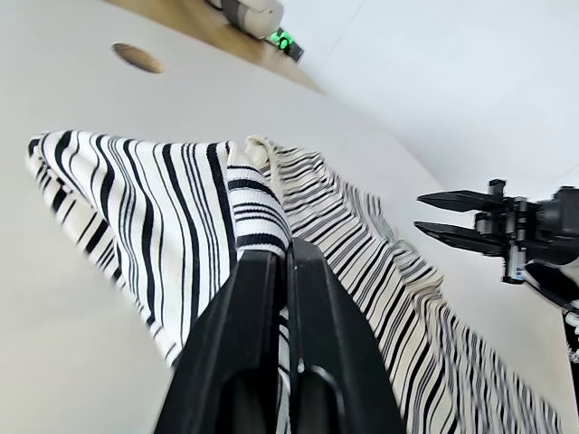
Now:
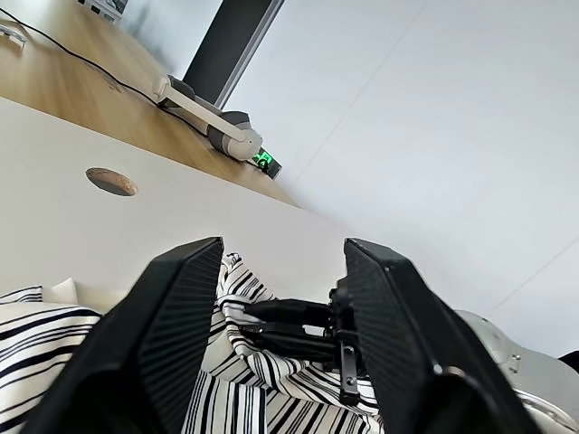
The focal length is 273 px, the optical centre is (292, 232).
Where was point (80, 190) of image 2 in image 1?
[112, 66]
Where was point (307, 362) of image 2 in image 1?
moved
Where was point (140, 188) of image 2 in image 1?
[165, 66]
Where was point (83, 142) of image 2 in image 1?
[101, 16]
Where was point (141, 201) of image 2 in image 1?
[167, 79]
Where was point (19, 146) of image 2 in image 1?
[45, 21]
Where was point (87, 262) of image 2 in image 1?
[138, 134]
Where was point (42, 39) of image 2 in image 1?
out of view
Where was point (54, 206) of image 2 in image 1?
[95, 81]
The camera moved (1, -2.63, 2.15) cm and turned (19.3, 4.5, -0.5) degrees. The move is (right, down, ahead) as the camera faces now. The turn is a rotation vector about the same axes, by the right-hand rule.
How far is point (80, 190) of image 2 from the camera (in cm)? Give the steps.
Same point in image 1: (112, 66)
Lens distortion: small
Corrected for the turn = (112, 66) rotated by (-19.3, -4.5, 0.5) degrees = (107, 167)
Disparity in x = 107 - 80 = 27 px
Pixels from centre = 107 - 292 = -185 px
Depth = (focal length × move right - pixels from centre × move ahead) / disparity = (273 × 1 - (-185) × 2.15) / 27 = (273 - (-397.75)) / 27 = 670.75 / 27 = 24.8 cm
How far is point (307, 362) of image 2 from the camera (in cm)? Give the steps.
Same point in image 1: it moved, so can't triangulate
Depth ≈ 22.7 cm
